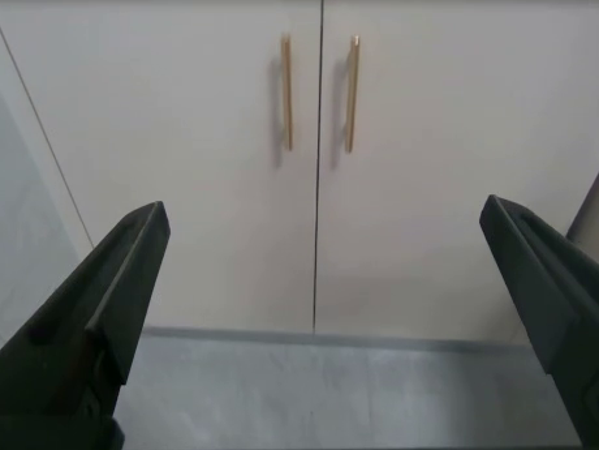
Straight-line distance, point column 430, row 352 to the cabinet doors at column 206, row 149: 726 millimeters.
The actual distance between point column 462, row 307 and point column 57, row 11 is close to 812 millimeters.
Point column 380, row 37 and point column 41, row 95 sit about 465 millimeters from each other.
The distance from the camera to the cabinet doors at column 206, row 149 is 626 millimeters.
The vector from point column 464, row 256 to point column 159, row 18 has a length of 596 millimeters.
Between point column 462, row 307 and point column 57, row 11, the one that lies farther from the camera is point column 462, row 307.
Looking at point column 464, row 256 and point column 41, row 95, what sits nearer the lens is point column 41, row 95.
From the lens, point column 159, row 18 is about 507 millimeters away.
